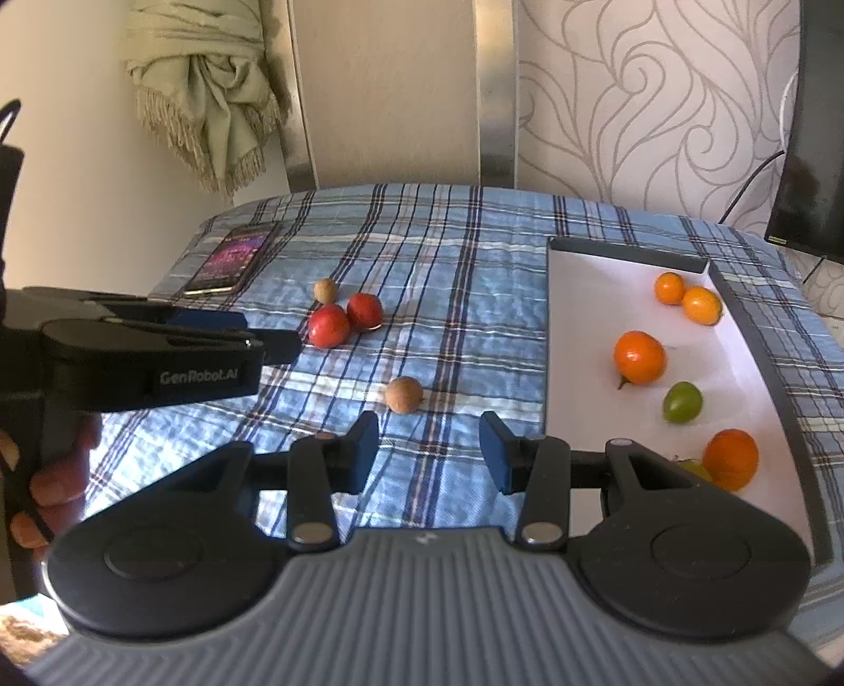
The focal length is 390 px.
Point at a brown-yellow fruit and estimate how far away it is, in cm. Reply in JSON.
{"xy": [402, 394], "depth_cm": 24.2}
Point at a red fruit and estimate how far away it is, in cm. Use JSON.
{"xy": [329, 330], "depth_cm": 28.9}
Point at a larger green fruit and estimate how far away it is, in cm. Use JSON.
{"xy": [684, 401], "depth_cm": 20.4}
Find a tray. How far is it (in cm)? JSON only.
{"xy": [599, 284], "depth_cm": 34.1}
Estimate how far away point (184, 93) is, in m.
0.397
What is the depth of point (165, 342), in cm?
10.8
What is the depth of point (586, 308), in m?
0.317
